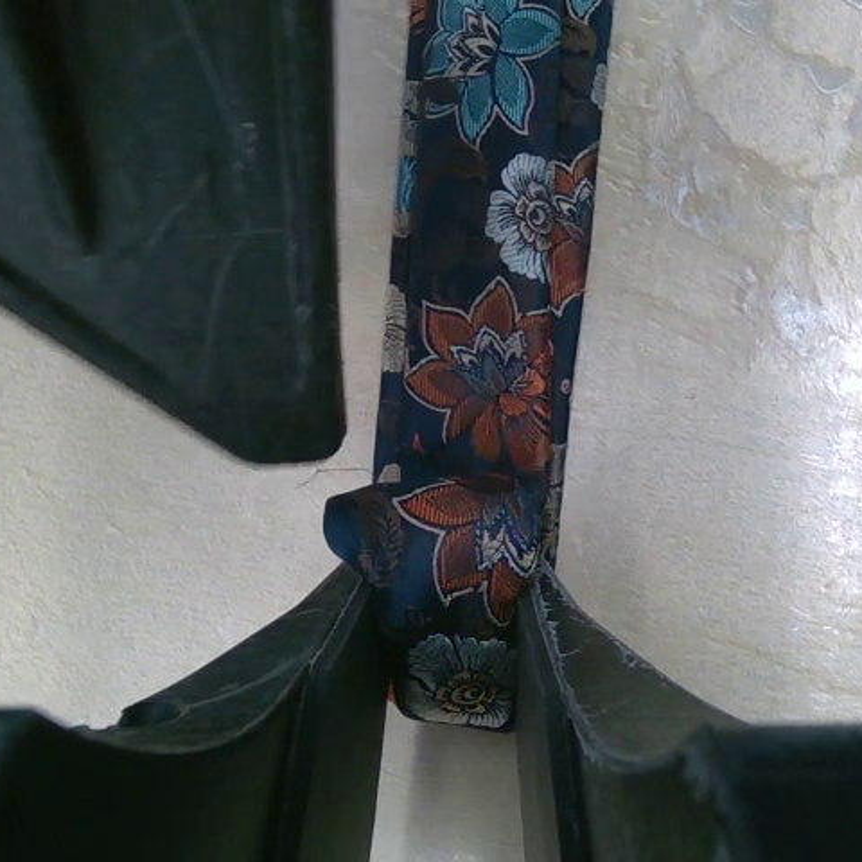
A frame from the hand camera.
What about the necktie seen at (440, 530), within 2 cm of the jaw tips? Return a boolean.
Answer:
False
